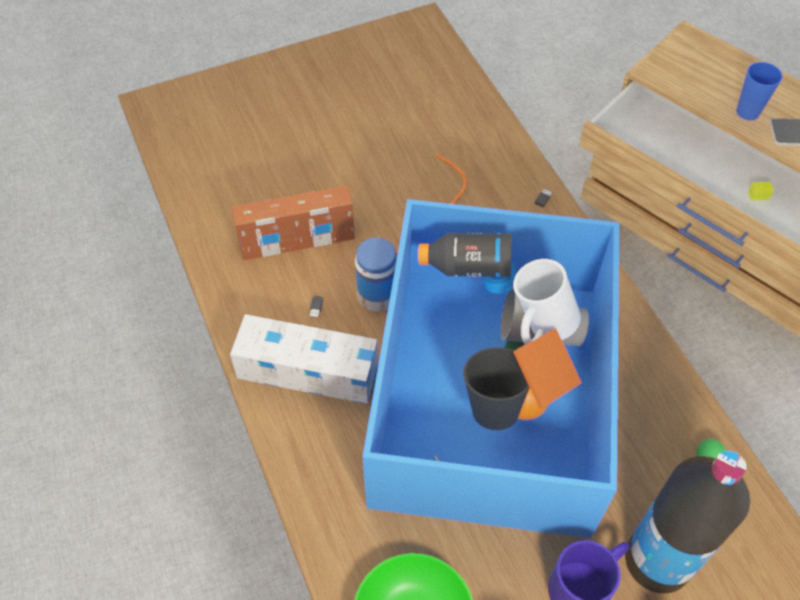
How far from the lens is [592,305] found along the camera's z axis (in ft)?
4.63

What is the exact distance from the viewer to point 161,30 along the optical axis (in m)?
2.73

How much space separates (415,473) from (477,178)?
0.62 m

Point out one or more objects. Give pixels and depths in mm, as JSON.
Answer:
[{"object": "jar", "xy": [375, 273], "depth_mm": 1320}, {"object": "tile", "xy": [547, 368], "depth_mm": 1175}]

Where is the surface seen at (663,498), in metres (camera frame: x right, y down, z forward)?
(0.295, 0.222, 1.026)

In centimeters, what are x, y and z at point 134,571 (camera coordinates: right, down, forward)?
(-53.5, 54.7, 184.7)

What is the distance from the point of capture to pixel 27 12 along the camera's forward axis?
2.78 metres

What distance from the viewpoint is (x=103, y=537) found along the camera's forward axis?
188.5cm

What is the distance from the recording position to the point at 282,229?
55.84 inches

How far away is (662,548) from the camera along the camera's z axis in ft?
3.50

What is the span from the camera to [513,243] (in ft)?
4.43

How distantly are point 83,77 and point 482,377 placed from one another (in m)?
1.88

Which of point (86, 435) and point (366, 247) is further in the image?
point (86, 435)

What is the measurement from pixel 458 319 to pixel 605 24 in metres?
1.69

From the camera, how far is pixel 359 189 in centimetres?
154.2

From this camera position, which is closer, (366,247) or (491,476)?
(491,476)

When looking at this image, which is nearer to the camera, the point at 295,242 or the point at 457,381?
the point at 457,381

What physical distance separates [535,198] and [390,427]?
0.48 meters
